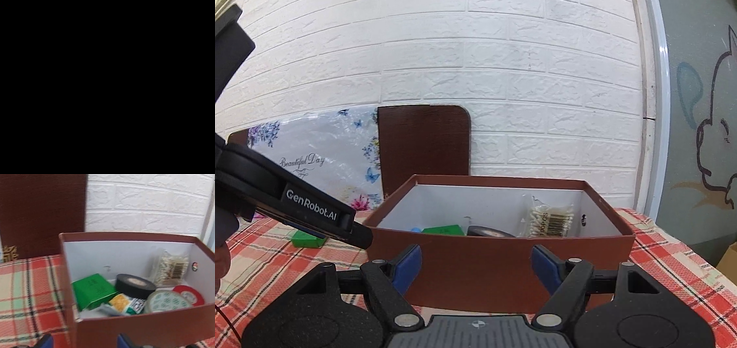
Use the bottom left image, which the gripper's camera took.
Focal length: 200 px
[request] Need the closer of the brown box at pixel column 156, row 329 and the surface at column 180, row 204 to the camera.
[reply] brown box at pixel column 156, row 329
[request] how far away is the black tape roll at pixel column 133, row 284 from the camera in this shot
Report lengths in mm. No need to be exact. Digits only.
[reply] 341
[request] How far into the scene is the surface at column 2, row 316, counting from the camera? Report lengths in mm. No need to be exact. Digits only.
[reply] 288
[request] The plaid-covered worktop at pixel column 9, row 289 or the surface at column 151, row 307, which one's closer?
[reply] surface at column 151, row 307
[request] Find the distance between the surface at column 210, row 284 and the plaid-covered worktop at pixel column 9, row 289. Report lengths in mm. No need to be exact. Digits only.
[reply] 392
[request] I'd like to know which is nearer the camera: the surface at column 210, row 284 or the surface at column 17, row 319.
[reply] surface at column 17, row 319
